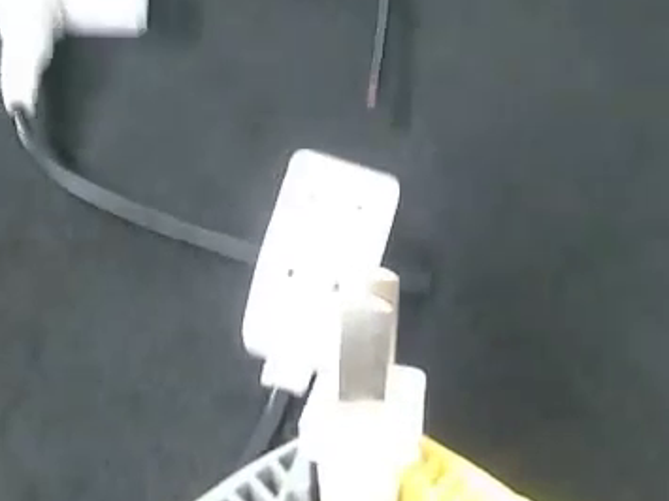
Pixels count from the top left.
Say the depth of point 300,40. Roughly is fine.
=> About 28 centimeters.
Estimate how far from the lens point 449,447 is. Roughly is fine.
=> It's roughly 22 centimeters from the lens.
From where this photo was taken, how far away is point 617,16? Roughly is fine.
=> Somewhere near 30 centimeters.
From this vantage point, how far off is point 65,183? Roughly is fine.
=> Estimated at 25 centimeters.
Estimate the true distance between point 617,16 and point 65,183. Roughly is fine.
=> It comes to 19 centimeters.
